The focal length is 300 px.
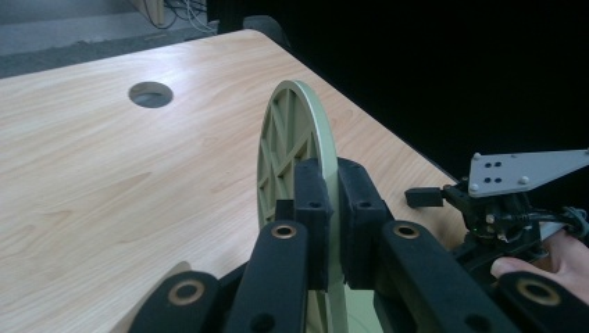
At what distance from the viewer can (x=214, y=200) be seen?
299 millimetres

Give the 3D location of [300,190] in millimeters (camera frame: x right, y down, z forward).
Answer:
(2, 7, 86)

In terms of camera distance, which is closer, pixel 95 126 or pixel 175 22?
pixel 95 126

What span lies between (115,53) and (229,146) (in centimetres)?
124.9

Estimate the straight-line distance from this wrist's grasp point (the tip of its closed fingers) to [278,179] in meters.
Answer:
0.072

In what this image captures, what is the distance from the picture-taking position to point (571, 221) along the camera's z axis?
233 millimetres

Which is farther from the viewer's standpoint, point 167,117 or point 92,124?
point 167,117

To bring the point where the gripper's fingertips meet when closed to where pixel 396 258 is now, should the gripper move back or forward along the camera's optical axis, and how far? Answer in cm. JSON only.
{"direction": "back", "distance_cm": 5.0}

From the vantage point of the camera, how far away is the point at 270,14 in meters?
1.422

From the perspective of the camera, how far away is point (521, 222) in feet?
0.763

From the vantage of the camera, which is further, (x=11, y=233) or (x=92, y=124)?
(x=92, y=124)

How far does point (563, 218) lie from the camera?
23.2cm

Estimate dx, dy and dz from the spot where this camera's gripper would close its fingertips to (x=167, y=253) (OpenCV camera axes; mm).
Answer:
(-117, 66, 140)

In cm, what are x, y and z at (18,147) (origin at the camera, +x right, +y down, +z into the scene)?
(-25.4, -1.7, 27.5)

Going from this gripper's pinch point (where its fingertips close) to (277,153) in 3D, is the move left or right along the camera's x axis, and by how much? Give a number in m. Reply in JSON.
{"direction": "left", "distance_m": 0.021}

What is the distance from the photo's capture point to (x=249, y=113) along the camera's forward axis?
0.394m

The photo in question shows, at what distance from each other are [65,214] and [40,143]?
86mm

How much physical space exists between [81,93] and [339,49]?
91.3cm

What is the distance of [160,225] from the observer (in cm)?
26.7

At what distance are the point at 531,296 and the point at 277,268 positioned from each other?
0.154 ft

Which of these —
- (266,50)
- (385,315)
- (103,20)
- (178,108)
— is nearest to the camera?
(385,315)

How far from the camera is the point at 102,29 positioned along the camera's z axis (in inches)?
53.22

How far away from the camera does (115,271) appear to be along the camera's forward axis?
23.4cm

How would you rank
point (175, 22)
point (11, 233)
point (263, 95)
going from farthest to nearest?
point (175, 22)
point (263, 95)
point (11, 233)

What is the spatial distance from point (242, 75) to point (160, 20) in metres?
1.336

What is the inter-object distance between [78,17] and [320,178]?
1.753m

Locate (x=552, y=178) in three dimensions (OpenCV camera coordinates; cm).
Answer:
(19.6, 0.9, 22.8)
